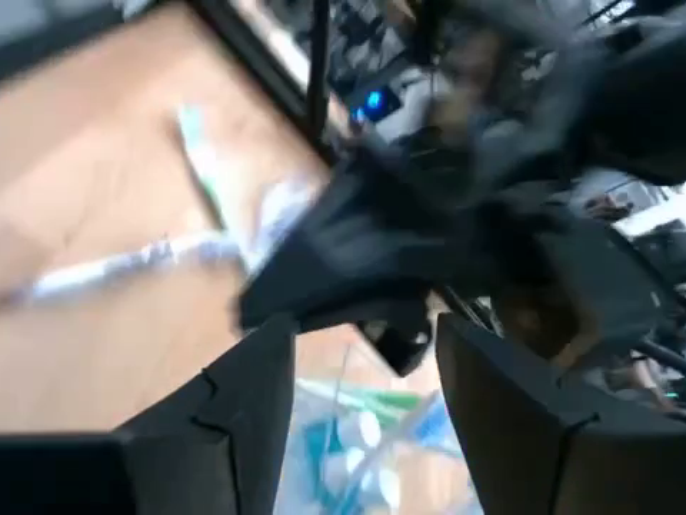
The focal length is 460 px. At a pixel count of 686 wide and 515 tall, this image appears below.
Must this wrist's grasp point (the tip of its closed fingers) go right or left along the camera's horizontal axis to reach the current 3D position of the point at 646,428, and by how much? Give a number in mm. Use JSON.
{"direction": "right", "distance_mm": 32}

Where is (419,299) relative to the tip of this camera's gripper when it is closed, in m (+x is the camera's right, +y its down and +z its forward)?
(0.023, -0.001, 0.077)

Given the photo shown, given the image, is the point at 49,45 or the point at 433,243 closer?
the point at 433,243

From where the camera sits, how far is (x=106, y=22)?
1.334 feet

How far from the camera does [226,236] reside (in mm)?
413

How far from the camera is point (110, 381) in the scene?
0.275 meters

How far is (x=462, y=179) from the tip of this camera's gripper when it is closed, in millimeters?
81

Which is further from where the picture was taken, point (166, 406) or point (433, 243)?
point (433, 243)

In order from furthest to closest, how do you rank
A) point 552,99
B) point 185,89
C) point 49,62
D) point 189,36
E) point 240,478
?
1. point 189,36
2. point 185,89
3. point 49,62
4. point 552,99
5. point 240,478

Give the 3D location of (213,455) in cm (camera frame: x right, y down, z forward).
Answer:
(-1.5, 2.2, 5.2)

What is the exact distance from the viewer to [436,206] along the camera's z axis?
165 mm

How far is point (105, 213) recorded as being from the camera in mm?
323

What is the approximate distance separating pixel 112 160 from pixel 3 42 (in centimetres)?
10.5

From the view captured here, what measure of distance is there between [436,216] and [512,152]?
0.035 m

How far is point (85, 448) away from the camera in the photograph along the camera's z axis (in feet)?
0.112

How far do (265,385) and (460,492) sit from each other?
55.6cm

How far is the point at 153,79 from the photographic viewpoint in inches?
16.77

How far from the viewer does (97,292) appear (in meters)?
0.293

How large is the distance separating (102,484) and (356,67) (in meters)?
2.705

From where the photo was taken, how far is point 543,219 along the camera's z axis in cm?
18.5

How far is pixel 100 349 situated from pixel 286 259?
0.178 m

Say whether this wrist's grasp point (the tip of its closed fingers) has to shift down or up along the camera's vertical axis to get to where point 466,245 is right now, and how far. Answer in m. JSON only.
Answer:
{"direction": "up", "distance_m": 0.022}

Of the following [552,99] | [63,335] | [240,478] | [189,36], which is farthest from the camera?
[189,36]

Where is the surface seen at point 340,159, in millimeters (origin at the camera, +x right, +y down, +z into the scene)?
(-4, -132, 625)

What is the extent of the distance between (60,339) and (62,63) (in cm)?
22.5

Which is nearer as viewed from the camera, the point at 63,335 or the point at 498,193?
the point at 498,193

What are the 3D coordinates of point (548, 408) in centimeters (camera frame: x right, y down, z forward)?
(2.8, 2.1, 6.5)
